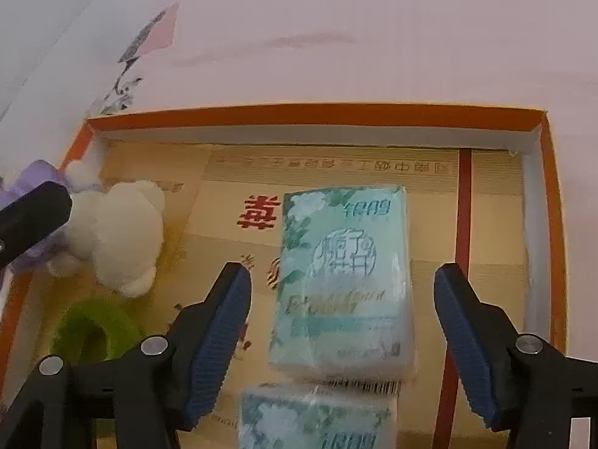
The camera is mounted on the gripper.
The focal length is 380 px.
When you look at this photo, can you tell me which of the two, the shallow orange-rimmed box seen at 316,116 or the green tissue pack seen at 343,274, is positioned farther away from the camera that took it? the shallow orange-rimmed box
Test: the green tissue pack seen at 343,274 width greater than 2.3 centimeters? yep
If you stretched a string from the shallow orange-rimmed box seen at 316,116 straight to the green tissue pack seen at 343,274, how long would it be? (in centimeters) 8.5 centimeters
